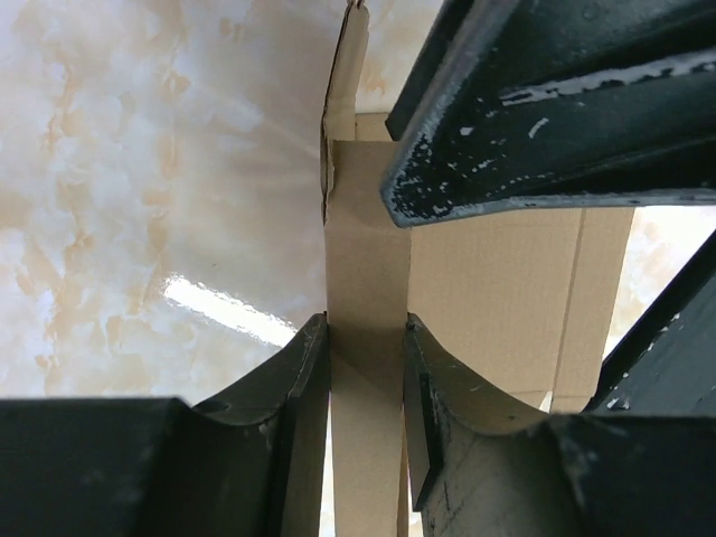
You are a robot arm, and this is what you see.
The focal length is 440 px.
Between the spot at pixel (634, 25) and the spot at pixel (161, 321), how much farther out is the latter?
It's 138mm deeper.
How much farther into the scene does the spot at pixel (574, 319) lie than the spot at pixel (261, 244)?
40mm farther.
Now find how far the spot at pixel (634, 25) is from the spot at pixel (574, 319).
Just about 199mm.
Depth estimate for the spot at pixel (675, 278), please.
The spot at pixel (675, 278) sits about 253mm away.
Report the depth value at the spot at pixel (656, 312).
It's about 260mm away.
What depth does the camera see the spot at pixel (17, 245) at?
It's 177mm away.
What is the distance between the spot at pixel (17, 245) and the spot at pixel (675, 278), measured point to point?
About 334mm, straight-line.
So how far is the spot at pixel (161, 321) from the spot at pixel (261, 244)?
approx 59mm
